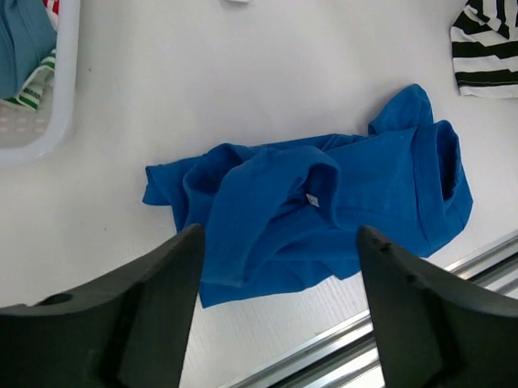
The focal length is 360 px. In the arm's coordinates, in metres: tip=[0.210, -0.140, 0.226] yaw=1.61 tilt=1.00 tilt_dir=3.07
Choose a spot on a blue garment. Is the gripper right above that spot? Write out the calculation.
Blue garment: pixel (411, 183)
Spot straight below the gripper: (258, 231)
Error right in the picture ≈ 0.150 m
Error up in the picture ≈ 0.048 m
Picture right, in the arm's axes = (cos(yaw), sin(yaw)) = (cos(1.61), sin(1.61)) = (-0.039, 0.999)
Picture up, in the arm's axes = (-sin(yaw), cos(yaw)) = (-0.999, -0.039)
Move = error right × picture right + error up × picture up = 0.150 × (-0.039, 0.999) + 0.048 × (-0.999, -0.039) = (-0.054, 0.148) m
Goal = tip + move = (0.210, -0.140) + (-0.054, 0.148) = (0.156, 0.008) m
Length of the move = √((-0.054)² + 0.148²) = 0.158 m
Lined up (within 0.02 m)? 0.158 ≥ 0.02, so no
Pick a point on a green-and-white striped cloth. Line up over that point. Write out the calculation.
Green-and-white striped cloth: pixel (29, 96)
Spot straight below the gripper: (258, 231)
Error right in the picture ≈ -0.204 m
Error up in the picture ≈ 0.119 m
Picture right, in the arm's axes = (cos(yaw), sin(yaw)) = (cos(1.61), sin(1.61)) = (-0.039, 0.999)
Picture up, in the arm's axes = (-sin(yaw), cos(yaw)) = (-0.999, -0.039)
Move = error right × picture right + error up × picture up = -0.204 × (-0.039, 0.999) + 0.119 × (-0.999, -0.039) = (-0.111, -0.208) m
Goal = tip + move = (0.210, -0.140) + (-0.111, -0.208) = (0.099, -0.348) m
Length of the move = √((-0.111)² + (-0.208)²) = 0.236 m
Already lined up (within 0.02 m)? 0.236 ≥ 0.02, so no
